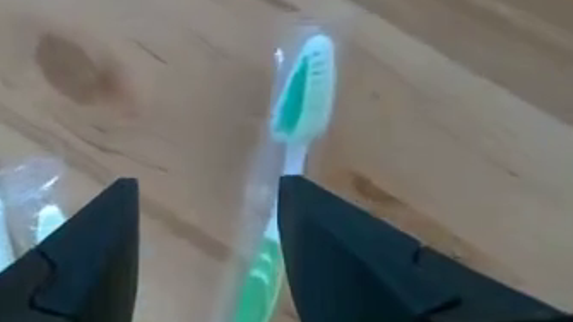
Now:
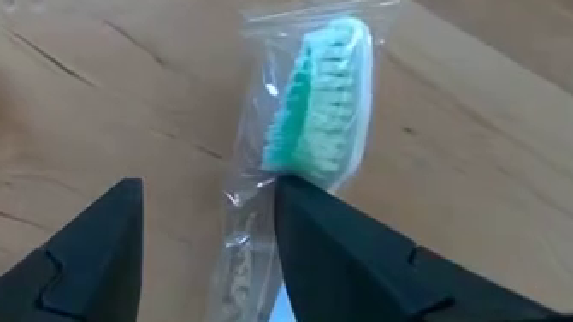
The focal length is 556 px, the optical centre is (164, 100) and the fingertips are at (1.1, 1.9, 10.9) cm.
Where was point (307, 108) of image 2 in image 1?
[301, 94]
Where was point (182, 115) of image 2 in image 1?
[231, 86]
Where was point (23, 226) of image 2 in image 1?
[125, 160]
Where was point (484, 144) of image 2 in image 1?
[424, 107]
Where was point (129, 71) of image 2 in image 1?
[197, 58]
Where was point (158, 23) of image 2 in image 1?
[216, 28]
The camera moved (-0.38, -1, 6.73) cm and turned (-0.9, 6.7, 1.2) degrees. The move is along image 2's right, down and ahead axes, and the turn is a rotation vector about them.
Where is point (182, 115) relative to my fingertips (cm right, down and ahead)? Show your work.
Match in image 1: (231, 86)
Lens distortion: small
Without the rotation = (231, 86) rotated by (0.9, -6.7, -1.2) degrees = (165, 77)
Disparity in y = 77 - 115 = -38 px
Pixels from centre = 77 - 100 = -23 px
Depth = (focal length * move down - pixels from centre * move ahead) / disparity = (556 * (-1) - (-23) * 6.73) / (-38) = (-556 - (-154.79)) / (-38) = -401.21 / (-38) = 10.6 cm
Right of the camera = (x - centre x) * depth / focal length = (182 - 164) * 10.6 / 556 = 0.3 cm
Down from the camera = (y - centre y) * depth / focal length = (115 - 100) * 10.6 / 556 = 0.3 cm
Offset = (right, down, depth) - fingertips = (0.3, 0.3, 10.6) - (1.1, 1.9, 10.9) = (-0.8, -1.6, -0.3) cm
If I closed now, would that point be between the fingertips? maybe
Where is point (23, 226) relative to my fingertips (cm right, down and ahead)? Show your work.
Match in image 1: (125, 160)
Lens distortion: small
Without the rotation = (125, 160) rotated by (0.9, -6.7, -1.2) degrees = (60, 154)
Disparity in y = 154 - 226 = -72 px
Pixels from centre = 154 - 100 = 54 px
Depth = (focal length * move down - pixels from centre * move ahead) / disparity = (556 * (-1) - 54 * 6.73) / (-72) = (-556 - 363.42) / (-72) = -919.42 / (-72) = 12.8 cm
Right of the camera = (x - centre x) * depth / focal length = (23 - 164) * 12.8 / 556 = -3.2 cm
Down from the camera = (y - centre y) * depth / focal length = (226 - 100) * 12.8 / 556 = 2.9 cm
Offset = (right, down, depth) - fingertips = (-3.2, 2.9, 12.8) - (1.1, 1.9, 10.9) = (-4.3, 1.0, 1.9) cm
If I closed now, would that point be between the fingertips? maybe
